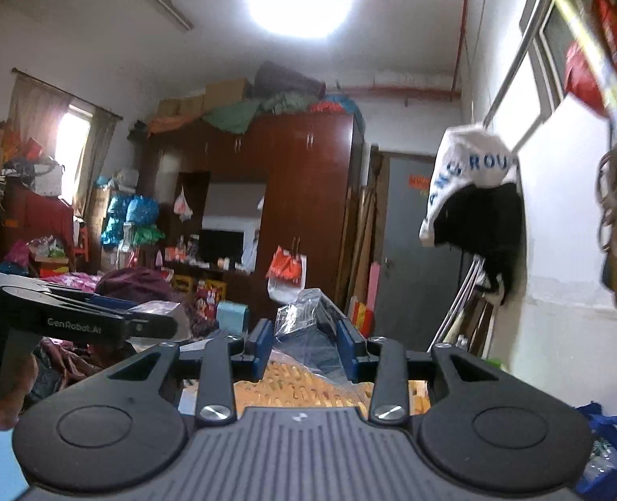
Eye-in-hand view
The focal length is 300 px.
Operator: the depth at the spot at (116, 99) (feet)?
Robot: I'd say 10.0 ft.
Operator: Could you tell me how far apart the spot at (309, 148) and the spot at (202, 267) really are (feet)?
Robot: Looks like 5.3 ft.
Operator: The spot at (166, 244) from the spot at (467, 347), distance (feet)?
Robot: I'd say 10.0 ft.
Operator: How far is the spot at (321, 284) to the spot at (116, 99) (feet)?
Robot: It's about 12.0 ft.
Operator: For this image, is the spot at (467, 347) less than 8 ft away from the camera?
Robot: Yes.
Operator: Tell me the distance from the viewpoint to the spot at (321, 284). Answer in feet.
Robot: It's about 8.2 ft away.
